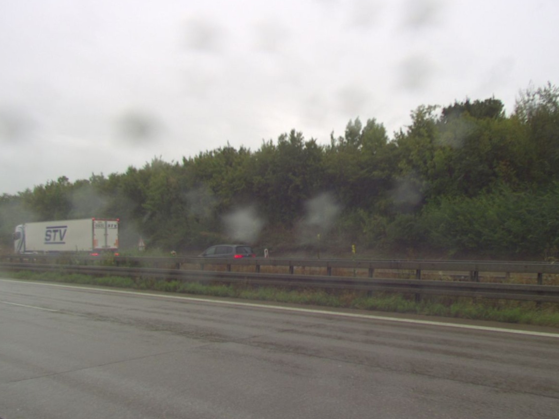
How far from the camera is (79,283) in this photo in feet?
69.1

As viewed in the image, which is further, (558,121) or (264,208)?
(264,208)

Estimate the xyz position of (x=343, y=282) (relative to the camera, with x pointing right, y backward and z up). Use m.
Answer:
(1.61, -12.98, -1.81)

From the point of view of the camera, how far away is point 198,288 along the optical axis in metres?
16.1

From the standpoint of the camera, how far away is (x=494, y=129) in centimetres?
3753

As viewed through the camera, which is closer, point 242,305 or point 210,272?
point 242,305

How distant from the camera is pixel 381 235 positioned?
4245cm

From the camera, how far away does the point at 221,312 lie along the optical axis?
11462mm

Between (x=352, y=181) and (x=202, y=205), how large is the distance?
2182 cm

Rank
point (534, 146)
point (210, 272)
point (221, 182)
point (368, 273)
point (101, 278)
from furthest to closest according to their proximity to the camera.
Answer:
point (221, 182)
point (534, 146)
point (101, 278)
point (210, 272)
point (368, 273)

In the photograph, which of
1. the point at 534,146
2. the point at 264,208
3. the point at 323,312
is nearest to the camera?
the point at 323,312

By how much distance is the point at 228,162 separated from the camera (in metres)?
62.4

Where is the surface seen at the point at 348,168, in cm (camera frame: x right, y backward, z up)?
(603, -4489, 342)

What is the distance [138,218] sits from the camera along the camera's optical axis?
6772cm

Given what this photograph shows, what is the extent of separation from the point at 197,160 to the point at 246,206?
38.3ft

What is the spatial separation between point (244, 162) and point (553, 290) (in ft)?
174

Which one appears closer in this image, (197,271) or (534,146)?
(197,271)

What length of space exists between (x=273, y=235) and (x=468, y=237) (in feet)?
72.3

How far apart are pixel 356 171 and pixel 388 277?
106 ft

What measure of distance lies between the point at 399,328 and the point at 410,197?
31513mm

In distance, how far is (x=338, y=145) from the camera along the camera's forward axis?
53014 millimetres

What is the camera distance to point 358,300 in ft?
40.2

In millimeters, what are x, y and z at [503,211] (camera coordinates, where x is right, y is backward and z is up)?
(14710, -33546, -125)
